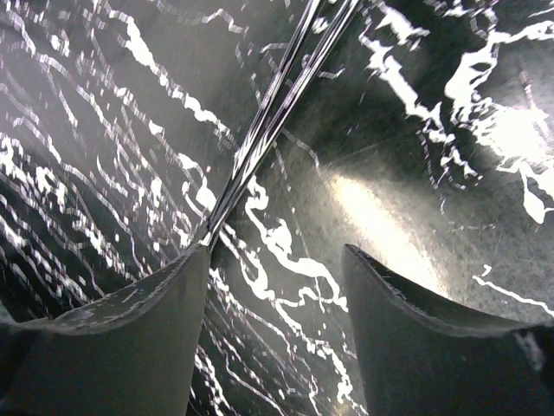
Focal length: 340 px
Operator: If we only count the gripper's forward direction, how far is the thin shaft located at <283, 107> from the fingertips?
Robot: ~8.8 centimetres
